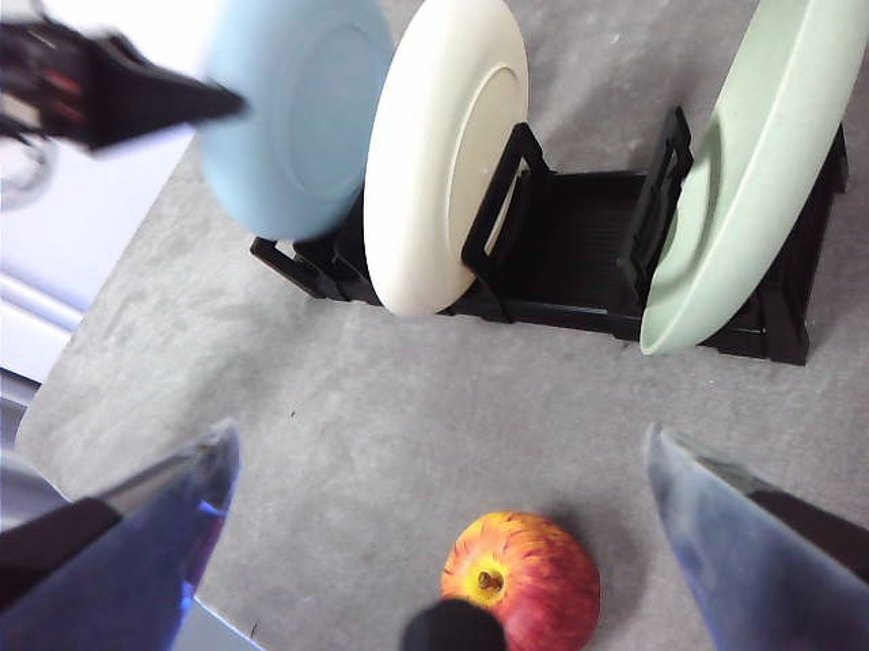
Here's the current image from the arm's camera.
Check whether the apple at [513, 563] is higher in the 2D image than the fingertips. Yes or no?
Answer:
No.
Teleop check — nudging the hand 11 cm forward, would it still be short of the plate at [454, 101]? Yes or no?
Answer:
yes
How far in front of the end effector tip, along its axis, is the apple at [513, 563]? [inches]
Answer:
Around 4.1 in forward.
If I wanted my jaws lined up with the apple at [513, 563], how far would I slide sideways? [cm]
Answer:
3.2 cm right, approximately.
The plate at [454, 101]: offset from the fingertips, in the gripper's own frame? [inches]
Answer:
The gripper should go 0.2 in right, 2.6 in up and 8.0 in forward.
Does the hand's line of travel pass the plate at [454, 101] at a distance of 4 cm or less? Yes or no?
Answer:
no
